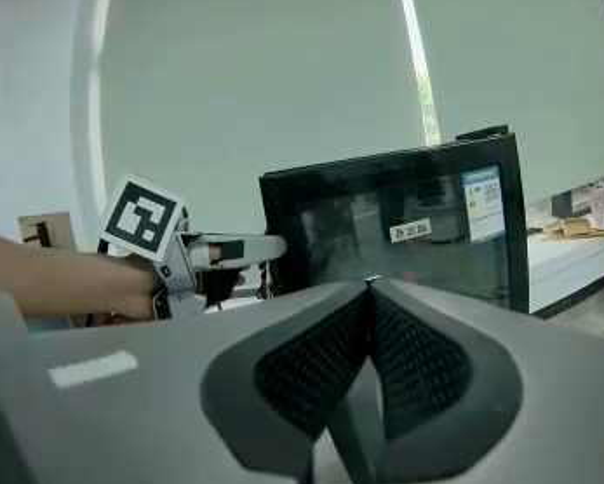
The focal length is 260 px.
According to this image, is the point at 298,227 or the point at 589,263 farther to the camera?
the point at 589,263

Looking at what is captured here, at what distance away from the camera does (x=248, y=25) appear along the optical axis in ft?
3.31

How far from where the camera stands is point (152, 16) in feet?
3.48

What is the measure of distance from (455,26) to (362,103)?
0.65 m

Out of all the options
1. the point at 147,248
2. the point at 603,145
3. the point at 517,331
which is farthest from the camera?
the point at 603,145

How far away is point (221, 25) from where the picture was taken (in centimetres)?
102.5

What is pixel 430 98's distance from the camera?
3.249ft

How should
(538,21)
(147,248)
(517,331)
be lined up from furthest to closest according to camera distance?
(538,21) → (147,248) → (517,331)

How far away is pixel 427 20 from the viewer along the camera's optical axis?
0.86m

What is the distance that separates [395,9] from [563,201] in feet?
4.83

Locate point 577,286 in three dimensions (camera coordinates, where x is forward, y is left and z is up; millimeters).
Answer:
(1024, -1456, -383)

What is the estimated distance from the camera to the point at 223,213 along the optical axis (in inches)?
51.32

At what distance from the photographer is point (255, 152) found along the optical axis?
1.19m

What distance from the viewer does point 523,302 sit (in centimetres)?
37.3

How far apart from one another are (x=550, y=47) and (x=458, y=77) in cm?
68.5

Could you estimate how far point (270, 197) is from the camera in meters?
0.34

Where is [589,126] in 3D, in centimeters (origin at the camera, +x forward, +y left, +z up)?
(85.7, -165.9, 54.8)

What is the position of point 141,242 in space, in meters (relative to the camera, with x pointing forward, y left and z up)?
(0.238, 0.144, -0.007)

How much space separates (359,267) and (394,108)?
988 millimetres

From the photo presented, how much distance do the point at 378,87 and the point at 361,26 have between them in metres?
0.32

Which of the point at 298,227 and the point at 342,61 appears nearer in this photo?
the point at 298,227

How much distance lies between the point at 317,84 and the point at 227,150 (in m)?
0.53

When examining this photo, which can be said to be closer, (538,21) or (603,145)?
(538,21)
